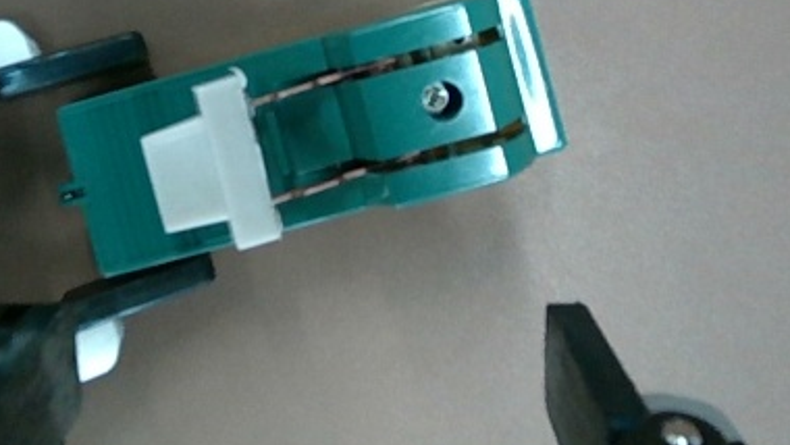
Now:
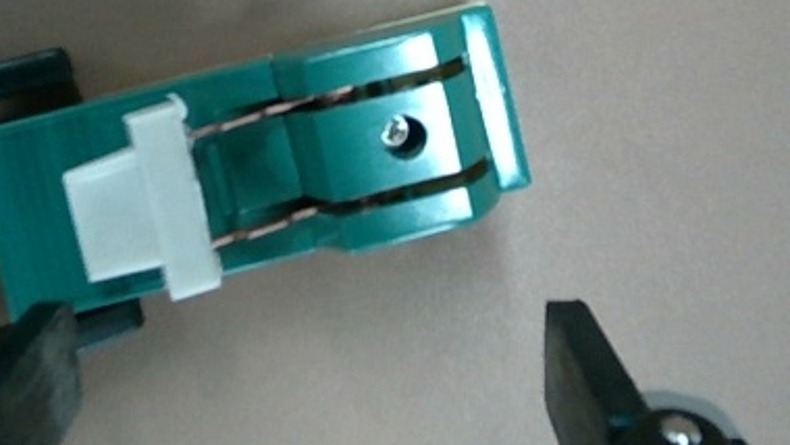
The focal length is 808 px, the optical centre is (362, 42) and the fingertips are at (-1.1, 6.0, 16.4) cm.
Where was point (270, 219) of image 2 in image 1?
[324, 178]
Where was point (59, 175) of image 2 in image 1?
[137, 142]
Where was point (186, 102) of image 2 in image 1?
[246, 74]
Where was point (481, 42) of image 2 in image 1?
[516, 16]
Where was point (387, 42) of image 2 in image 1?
[426, 15]
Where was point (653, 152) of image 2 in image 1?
[690, 118]
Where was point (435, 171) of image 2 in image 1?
[472, 131]
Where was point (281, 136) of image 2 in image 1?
[332, 103]
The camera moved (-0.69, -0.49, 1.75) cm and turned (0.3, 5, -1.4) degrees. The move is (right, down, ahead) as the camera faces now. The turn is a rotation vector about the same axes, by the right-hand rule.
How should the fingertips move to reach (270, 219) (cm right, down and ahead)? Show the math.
In image 1: (324, 178)
Lens distortion: small
Corrected for the turn = (324, 178) rotated by (-0.3, -5, 1.4) degrees = (249, 182)
Shift in y = 182 - 219 = -37 px
Pixels from centre = 182 - 42 = 140 px
Depth = (focal length * move down - pixels from centre * move ahead) / shift = (808 * (-0.49) - 140 * 1.75) / (-37) = (-395.92 - 245) / (-37) = -640.92 / (-37) = 17.3 cm
Right of the camera = (x - centre x) * depth / focal length = (270 - 362) * 17.3 / 808 = -2.0 cm
Down from the camera = (y - centre y) * depth / focal length = (219 - 42) * 17.3 / 808 = 3.8 cm
Offset = (right, down, depth) - fingertips = (-2.0, 3.8, 17.3) - (-1.1, 6.0, 16.4) = (-0.9, -2.2, 0.9) cm
Would the fingertips close on that exact spot? no
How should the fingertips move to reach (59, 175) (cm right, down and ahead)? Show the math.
In image 1: (137, 142)
Lens distortion: small
Corrected for the turn = (137, 142) rotated by (-0.3, -5, 1.4) degrees = (56, 143)
Shift in y = 143 - 175 = -32 px
Pixels from centre = 143 - 42 = 101 px
Depth = (focal length * move down - pixels from centre * move ahead) / shift = (808 * (-0.49) - 101 * 1.75) / (-32) = (-395.92 - 176.75) / (-32) = -572.67 / (-32) = 17.9 cm
Right of the camera = (x - centre x) * depth / focal length = (59 - 362) * 17.9 / 808 = -6.7 cm
Down from the camera = (y - centre y) * depth / focal length = (175 - 42) * 17.9 / 808 = 2.9 cm
Offset = (right, down, depth) - fingertips = (-6.7, 2.9, 17.9) - (-1.1, 6.0, 16.4) = (-5.6, -3.1, 1.5) cm
Would the fingertips close on that exact spot? no
